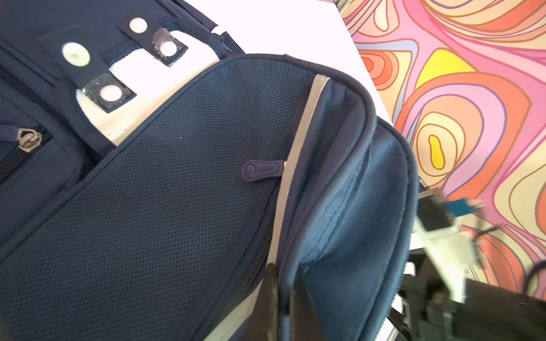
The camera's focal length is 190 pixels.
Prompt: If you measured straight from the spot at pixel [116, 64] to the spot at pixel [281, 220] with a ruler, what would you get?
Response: 197 millimeters

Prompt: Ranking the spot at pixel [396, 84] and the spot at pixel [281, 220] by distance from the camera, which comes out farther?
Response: the spot at pixel [396, 84]

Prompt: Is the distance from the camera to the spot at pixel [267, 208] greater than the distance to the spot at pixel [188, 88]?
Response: no

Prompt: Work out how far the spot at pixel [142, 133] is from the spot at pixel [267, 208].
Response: 107 millimeters

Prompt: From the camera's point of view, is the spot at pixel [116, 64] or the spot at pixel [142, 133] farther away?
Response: the spot at pixel [116, 64]

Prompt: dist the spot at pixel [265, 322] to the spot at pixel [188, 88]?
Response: 163 millimeters

